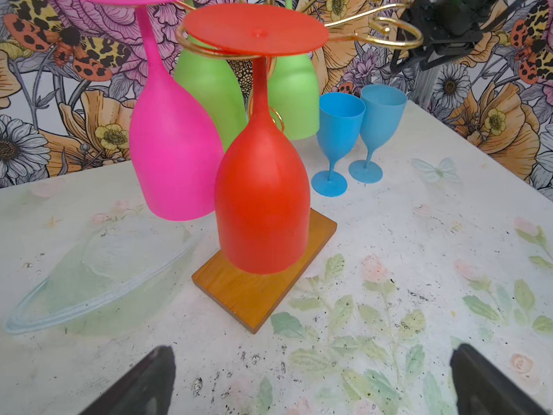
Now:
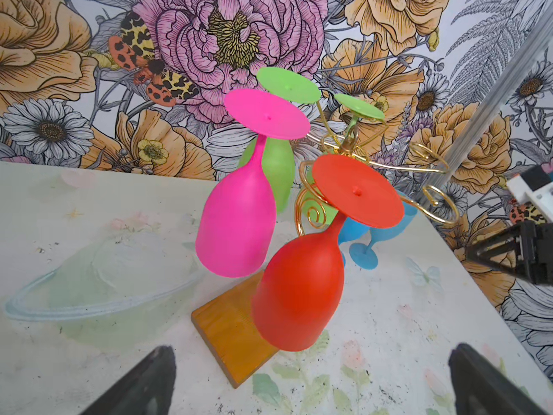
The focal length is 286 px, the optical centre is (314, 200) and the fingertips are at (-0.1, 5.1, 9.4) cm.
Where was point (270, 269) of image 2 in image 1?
[218, 188]
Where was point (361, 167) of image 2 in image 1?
[265, 10]
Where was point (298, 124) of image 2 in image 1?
out of view
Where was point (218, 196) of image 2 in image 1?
[137, 128]
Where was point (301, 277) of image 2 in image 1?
[248, 183]
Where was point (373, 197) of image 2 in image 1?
[285, 33]
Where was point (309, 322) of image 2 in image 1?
[277, 231]
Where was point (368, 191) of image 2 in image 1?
[275, 30]
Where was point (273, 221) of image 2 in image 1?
[216, 141]
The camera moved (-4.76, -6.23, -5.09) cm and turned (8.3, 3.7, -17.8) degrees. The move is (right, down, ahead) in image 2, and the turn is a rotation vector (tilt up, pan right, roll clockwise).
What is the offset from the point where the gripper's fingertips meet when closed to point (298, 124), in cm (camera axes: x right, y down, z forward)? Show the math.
Same point in image 1: out of view, so can't triangulate
Estimated depth ≈ 25.3 cm
Right of the camera ≈ -1.4 cm
Down from the camera ≈ -6.2 cm
From the fingertips = (right, down, depth) − fingertips = (-1.4, -6.2, 25.3) − (-0.1, 5.1, 9.4) = (-1.3, -11.3, 15.9) cm
Between the fingers? no
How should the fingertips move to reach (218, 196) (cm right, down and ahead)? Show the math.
Same point in image 1: (137, 128)
Lens distortion: small
Corrected for the turn = (137, 128) rotated by (-8.3, -3.7, 17.8) degrees = (143, 115)
Shift in y = 115 − 196 = -81 px
Pixels from centre = 115 − 200 = -85 px
Depth = (focal length × move down − pixels from centre × move ahead) / shift = (286 × (-6.23) − (-85) × (-5.09)) / (-81) = (-1781.78 − 432.65) / (-81) = -2214.43 / (-81) = 27.3 cm
Right of the camera = (x − centre x) × depth / focal length = (218 − 314) × 27.3 / 286 = -9.2 cm
Down from the camera = (y − centre y) × depth / focal length = (196 − 200) × 27.3 / 286 = -0.4 cm
From the fingertips = (right, down, depth) − fingertips = (-9.2, -0.4, 27.3) − (-0.1, 5.1, 9.4) = (-9.1, -5.5, 17.9) cm
Between the fingers? no
